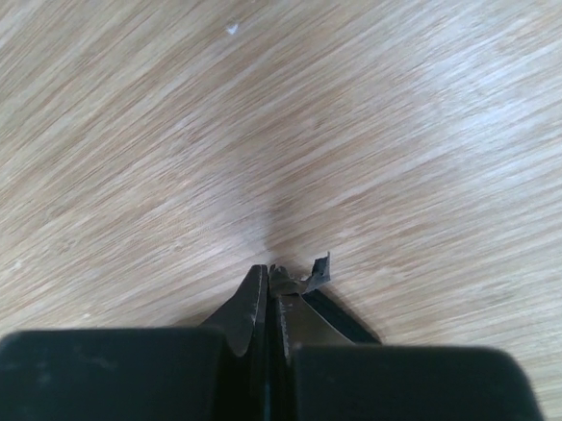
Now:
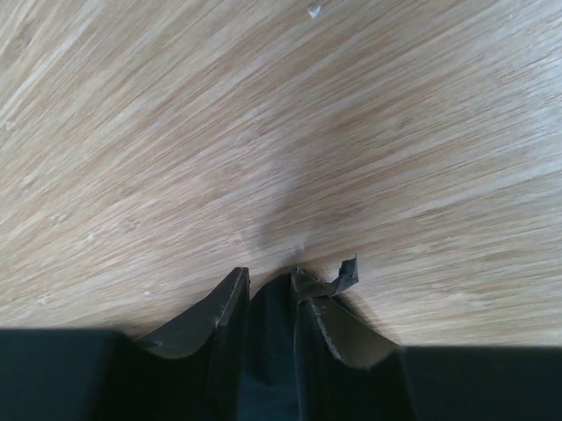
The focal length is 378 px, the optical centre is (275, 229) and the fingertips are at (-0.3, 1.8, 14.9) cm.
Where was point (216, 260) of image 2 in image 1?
[157, 270]
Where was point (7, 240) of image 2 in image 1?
out of view
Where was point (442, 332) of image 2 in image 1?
[374, 306]
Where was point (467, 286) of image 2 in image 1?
[389, 261]
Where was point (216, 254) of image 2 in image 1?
[157, 264]
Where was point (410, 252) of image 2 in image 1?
[338, 237]
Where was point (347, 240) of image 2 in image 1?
[283, 233]
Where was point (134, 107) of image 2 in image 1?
[60, 124]
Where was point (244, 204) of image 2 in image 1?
[182, 210]
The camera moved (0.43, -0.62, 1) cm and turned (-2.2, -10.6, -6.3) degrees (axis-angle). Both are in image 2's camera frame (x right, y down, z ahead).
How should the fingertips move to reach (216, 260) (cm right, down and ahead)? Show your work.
In image 1: (157, 270)
Lens distortion: small
Without the rotation = (157, 270) rotated by (2.2, 10.6, 6.3) degrees = (228, 245)
Parallax in y = 245 - 260 = -15 px
Pixels from centre = 245 - 229 = 16 px
Depth = (focal length * move down - pixels from centre * move ahead) / parallax = (378 * (-0.62) - 16 * 1) / (-15) = (-234.36 - 16) / (-15) = -250.36 / (-15) = 16.7 cm
Right of the camera = (x - centre x) * depth / focal length = (216 - 275) * 16.7 / 378 = -2.6 cm
Down from the camera = (y - centre y) * depth / focal length = (260 - 229) * 16.7 / 378 = 1.4 cm
From the fingertips = (right, down, depth) - fingertips = (-2.6, 1.4, 16.7) - (-0.3, 1.8, 14.9) = (-2.3, -0.4, 1.8) cm
Between the fingers? maybe
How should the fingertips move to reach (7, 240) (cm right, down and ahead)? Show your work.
In image 1: out of view, so can't triangulate
Depth by eye ≈ 22.4 cm
Right of the camera ≈ -16.1 cm
Down from the camera ≈ 0.7 cm
From the fingertips = (right, down, depth) - fingertips = (-16.1, 0.7, 22.4) - (-0.3, 1.8, 14.9) = (-15.8, -1.1, 7.5) cm
Between the fingers? no
